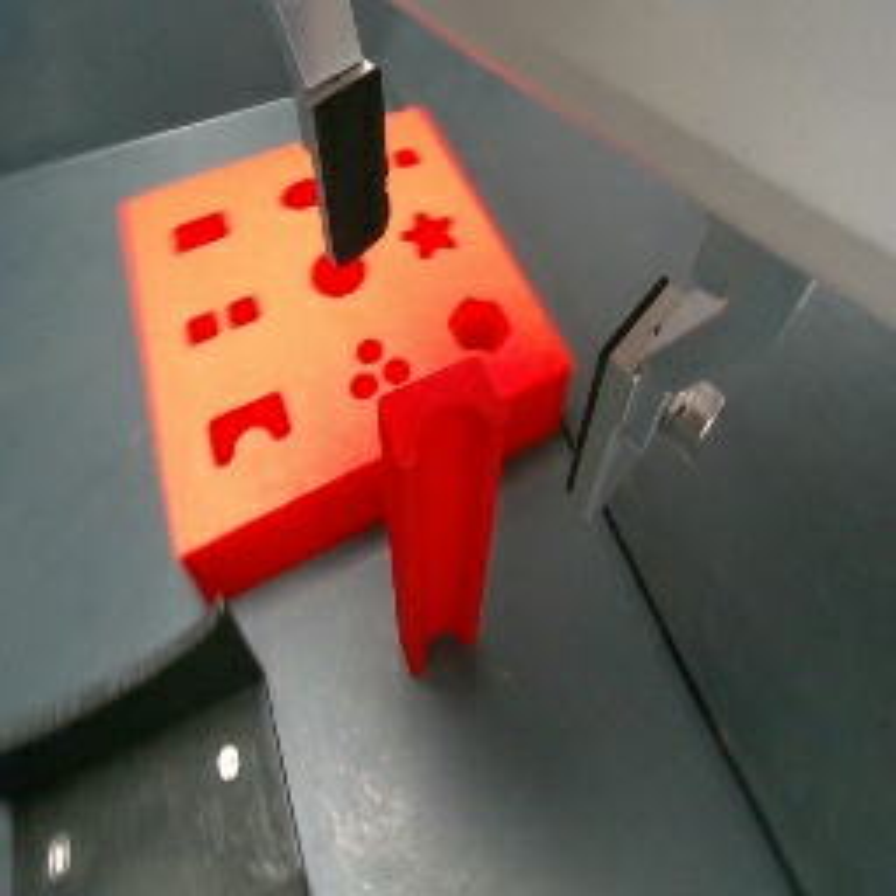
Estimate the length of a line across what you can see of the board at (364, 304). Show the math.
Actual span: about 23.2 cm
Opposite edges: (147, 414), (500, 236)
Span in pixels = sqrt((500 - 147)^2 + (414 - 236)^2) = 395 px
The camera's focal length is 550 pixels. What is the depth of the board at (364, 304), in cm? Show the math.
Depth = focal length * actual span / span in pixels = 550 * 23.2 / 395 = 32.3 cm
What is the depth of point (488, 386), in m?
0.180
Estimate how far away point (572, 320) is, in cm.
35.8
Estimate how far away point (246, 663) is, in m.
0.262
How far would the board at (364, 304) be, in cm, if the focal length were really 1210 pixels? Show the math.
Depth = focal length * actual span / span in pixels = 1210 * 23.2 / 395 = 71.1 cm
